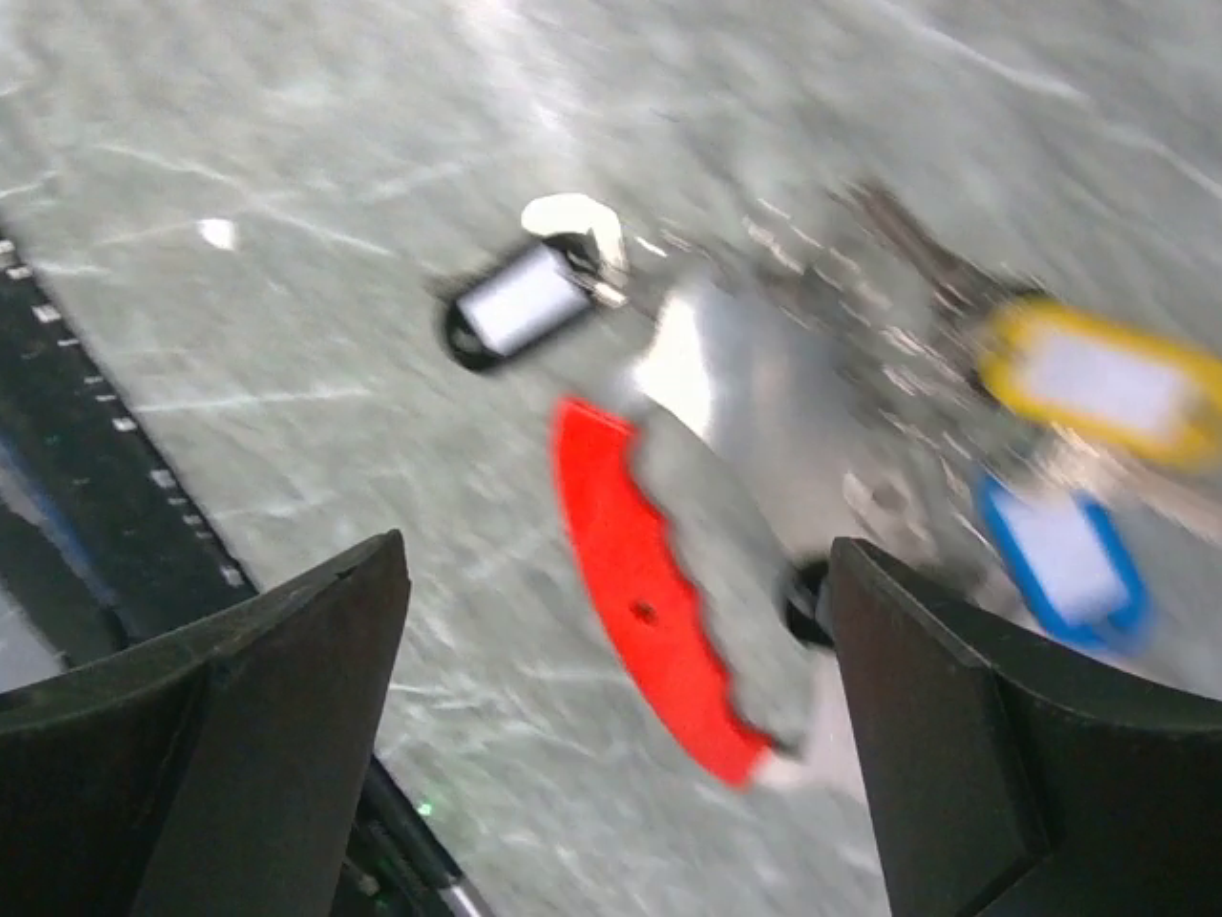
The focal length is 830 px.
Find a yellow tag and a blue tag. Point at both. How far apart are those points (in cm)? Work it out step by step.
Yellow tag: pixel (1081, 373), depth ≈ 16.4 cm
Blue tag: pixel (1075, 574), depth ≈ 17.6 cm
Difference in the image plane ≈ 4.2 cm
Depth difference = 17.6 − 16.4 = 1.2 cm
Distance = √(difference in the image plane² + depth difference²) = √(4.2² + 1.2²) = 4.4 cm
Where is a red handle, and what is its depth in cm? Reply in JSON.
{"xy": [642, 593], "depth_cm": 21.8}
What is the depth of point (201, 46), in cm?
20.5
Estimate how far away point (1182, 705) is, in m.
0.067
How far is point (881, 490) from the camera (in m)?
0.189
